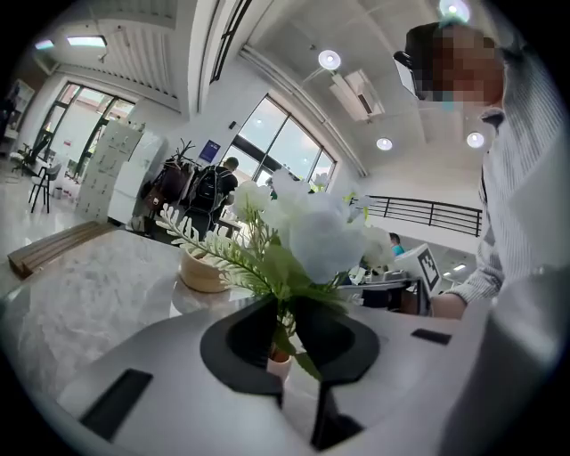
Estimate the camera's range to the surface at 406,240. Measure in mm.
About 3415 mm.

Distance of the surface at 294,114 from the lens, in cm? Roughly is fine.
Roughly 357 cm.

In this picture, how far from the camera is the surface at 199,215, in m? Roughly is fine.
Its depth is about 1.38 m.

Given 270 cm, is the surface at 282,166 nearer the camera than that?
no

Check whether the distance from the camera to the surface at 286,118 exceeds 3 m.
yes

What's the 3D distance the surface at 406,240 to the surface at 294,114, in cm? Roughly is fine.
That's roughly 538 cm.

